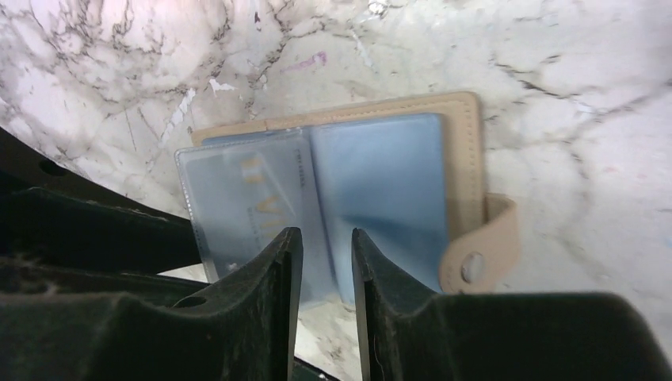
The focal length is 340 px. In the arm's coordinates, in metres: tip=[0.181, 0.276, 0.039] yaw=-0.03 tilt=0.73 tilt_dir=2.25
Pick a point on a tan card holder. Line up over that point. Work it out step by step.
Tan card holder: pixel (482, 212)
Where the gripper would land: (342, 224)
Offset right in the image ≈ 0.058 m
Offset up in the image ≈ 0.014 m
Image right, in the arm's axes = (cos(yaw), sin(yaw)) = (cos(-0.03), sin(-0.03)) = (1.000, -0.030)
Image up, in the arm's axes = (-sin(yaw), cos(yaw)) = (0.030, 1.000)
Move = offset right * image right + offset up * image up = 0.058 * (1.000, -0.030) + 0.014 * (0.030, 1.000) = (0.058, 0.012) m
Target = tip + move = (0.181, 0.276) + (0.058, 0.012) = (0.239, 0.288) m
Distance to move = sqrt(0.058^2 + 0.012^2) = 0.059 m
Lined up already (within 0.02 m)? 0.059 >= 0.02, so no
